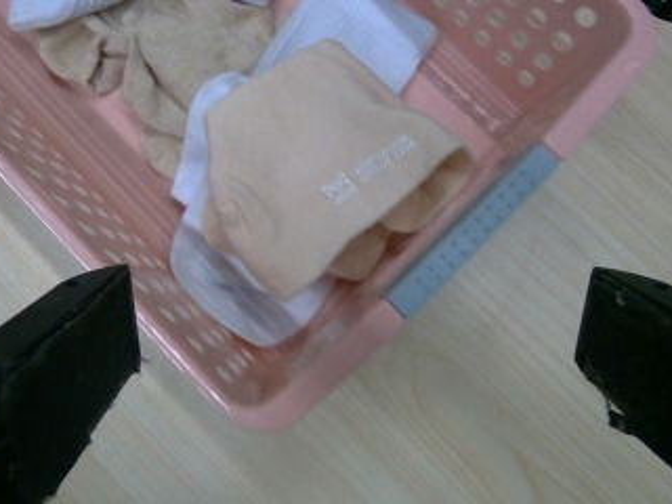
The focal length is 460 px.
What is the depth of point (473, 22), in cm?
22.6
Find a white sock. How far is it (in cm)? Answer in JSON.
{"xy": [219, 284], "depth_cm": 22.4}
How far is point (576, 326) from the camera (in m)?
0.236
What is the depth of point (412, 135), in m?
0.201
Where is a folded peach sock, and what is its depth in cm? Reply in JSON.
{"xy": [313, 190], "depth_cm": 19.9}
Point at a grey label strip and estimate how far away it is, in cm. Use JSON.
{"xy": [469, 246], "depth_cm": 15.7}
